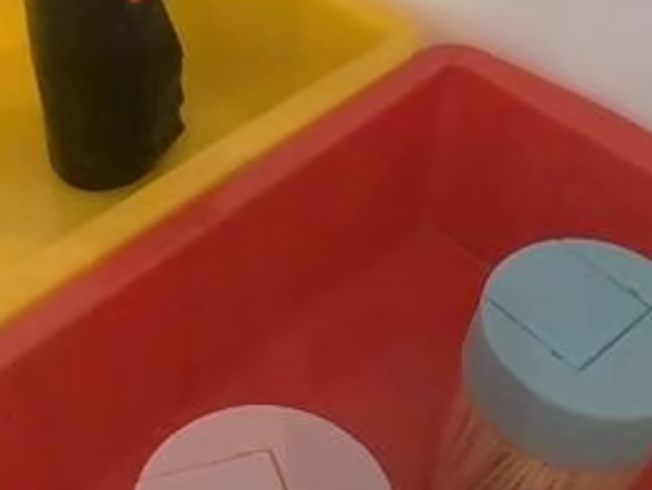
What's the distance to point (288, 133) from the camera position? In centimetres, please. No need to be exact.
around 27 centimetres
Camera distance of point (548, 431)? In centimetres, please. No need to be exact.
around 21 centimetres
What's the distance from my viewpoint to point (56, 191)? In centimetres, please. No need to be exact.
around 35 centimetres
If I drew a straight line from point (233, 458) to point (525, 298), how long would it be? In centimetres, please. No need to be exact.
around 8 centimetres
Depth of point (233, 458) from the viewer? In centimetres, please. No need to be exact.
around 19 centimetres
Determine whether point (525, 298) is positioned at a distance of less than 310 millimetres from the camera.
yes
